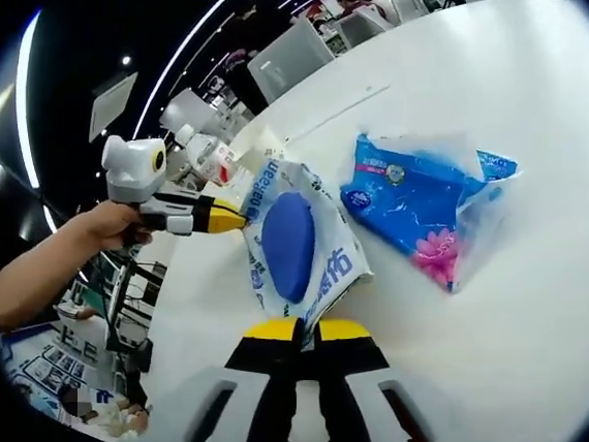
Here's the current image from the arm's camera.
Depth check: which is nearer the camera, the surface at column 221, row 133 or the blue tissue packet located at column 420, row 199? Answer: The blue tissue packet located at column 420, row 199 sits closer.
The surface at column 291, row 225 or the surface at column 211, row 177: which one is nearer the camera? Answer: Looks like the surface at column 291, row 225.
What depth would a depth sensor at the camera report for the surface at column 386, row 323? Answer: It's 13.0cm away.
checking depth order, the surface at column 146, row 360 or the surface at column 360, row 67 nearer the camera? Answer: Closer: the surface at column 146, row 360
